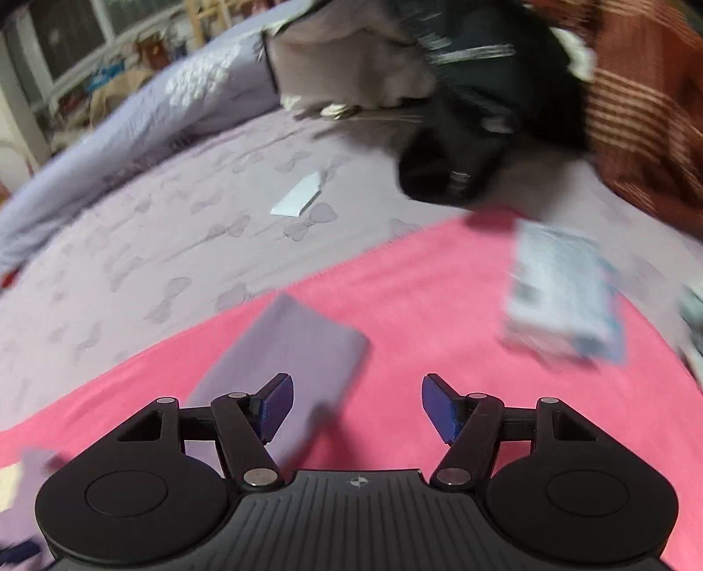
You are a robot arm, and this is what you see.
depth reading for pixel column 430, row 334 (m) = 0.172
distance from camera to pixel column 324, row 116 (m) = 0.427
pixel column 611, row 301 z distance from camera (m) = 0.149
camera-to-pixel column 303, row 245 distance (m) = 0.251
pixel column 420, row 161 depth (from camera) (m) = 0.247
